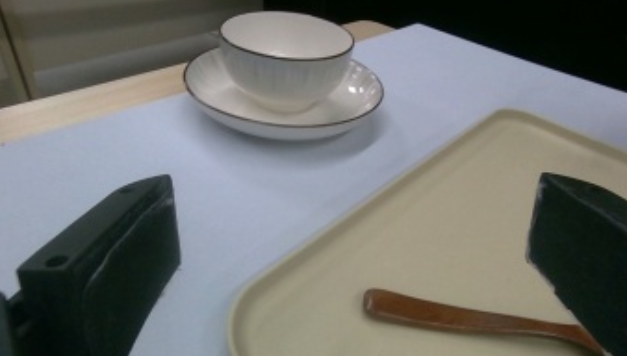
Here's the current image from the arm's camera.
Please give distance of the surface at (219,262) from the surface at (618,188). 0.336 m.
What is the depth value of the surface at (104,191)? 0.267 m.
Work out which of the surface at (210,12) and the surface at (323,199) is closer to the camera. The surface at (323,199).
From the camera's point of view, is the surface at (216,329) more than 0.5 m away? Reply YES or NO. NO.
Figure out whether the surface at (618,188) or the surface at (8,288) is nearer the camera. The surface at (8,288).
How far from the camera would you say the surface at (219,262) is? 0.234 m.
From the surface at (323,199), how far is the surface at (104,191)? 0.148 m.
